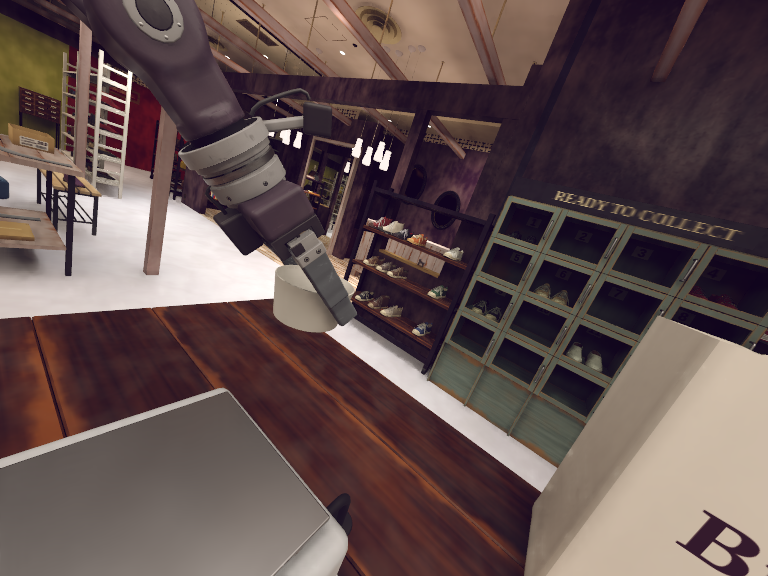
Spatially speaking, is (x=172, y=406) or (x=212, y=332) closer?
(x=172, y=406)

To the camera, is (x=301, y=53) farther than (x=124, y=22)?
Yes

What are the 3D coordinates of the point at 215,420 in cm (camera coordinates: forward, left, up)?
(23.1, 14.3, -11.3)

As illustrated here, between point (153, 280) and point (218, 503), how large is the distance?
2.922m

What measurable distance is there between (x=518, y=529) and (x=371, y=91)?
3.646m

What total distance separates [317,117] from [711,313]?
214.2 cm

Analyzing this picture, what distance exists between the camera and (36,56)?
6066mm

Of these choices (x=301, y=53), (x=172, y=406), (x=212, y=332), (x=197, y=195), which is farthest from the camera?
(x=197, y=195)

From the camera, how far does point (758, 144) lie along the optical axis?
1.557 metres

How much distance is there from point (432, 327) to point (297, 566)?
2.597m

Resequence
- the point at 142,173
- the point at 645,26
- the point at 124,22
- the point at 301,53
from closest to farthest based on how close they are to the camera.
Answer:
the point at 124,22
the point at 645,26
the point at 301,53
the point at 142,173

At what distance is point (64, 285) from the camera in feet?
6.270

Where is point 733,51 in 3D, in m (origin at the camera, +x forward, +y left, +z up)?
(1.595, -2.050, 1.387)

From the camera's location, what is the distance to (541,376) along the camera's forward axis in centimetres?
186.9

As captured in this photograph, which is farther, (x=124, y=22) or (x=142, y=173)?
(x=142, y=173)

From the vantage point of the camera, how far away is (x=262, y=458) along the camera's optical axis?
8.44 inches

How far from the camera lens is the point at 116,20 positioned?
149 millimetres

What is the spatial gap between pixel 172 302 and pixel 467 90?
308.6cm

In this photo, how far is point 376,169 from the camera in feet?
19.672

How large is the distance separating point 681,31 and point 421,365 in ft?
8.690

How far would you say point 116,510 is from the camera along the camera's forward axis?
158 millimetres

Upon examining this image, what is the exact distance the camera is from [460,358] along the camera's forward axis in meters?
2.197

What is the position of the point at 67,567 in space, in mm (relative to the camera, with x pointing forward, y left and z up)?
(132, 154, -136)
